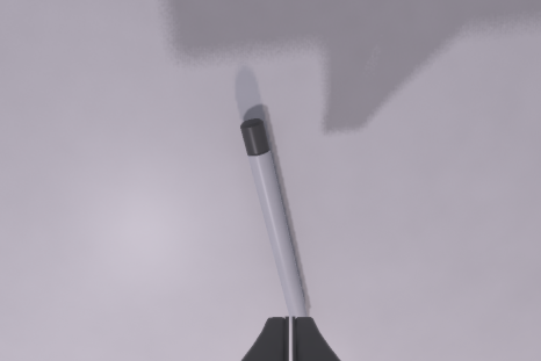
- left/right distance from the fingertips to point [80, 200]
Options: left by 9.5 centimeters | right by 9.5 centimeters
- left by 9.5 centimeters
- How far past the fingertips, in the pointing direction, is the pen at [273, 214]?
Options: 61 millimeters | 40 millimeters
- 61 millimeters
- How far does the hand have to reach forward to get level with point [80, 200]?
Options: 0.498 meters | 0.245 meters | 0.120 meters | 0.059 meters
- 0.059 meters
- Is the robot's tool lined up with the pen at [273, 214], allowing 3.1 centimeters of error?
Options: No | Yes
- Yes
